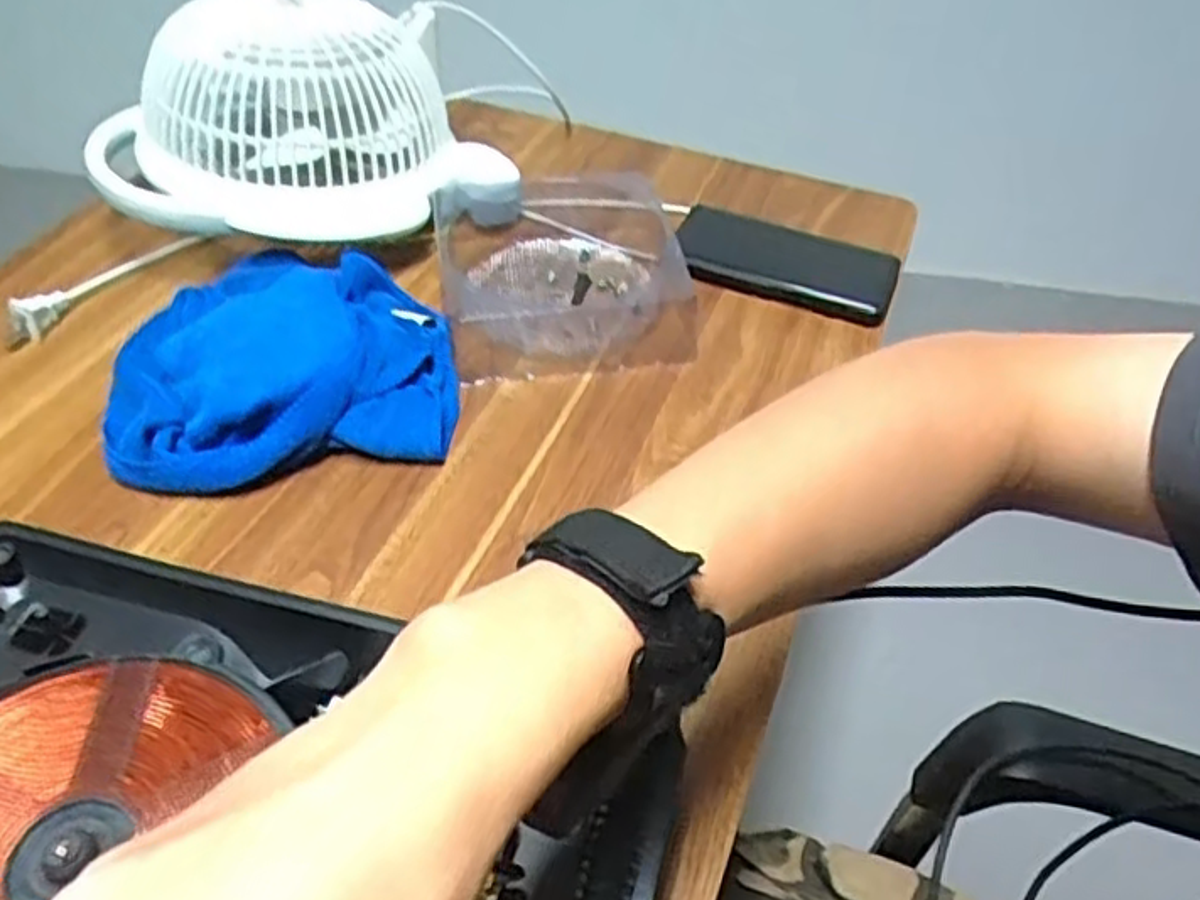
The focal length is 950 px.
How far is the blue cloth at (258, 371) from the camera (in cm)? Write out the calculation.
Endpoints: (100, 427), (458, 373)
Actual span: about 22.9 cm
Span in the image = sqrt((458 - 100)^2 + (427 - 373)^2) = 362 px
Depth = focal length * actual span / span in the image = 950 * 22.9 / 362 = 60.1 cm
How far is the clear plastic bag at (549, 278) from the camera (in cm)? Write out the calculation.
Endpoints: (440, 283), (695, 283)
Actual span: about 18.4 cm
Span in the image = 695 - 440 = 255 px
Depth = focal length * actual span / span in the image = 950 * 18.4 / 255 = 68.5 cm
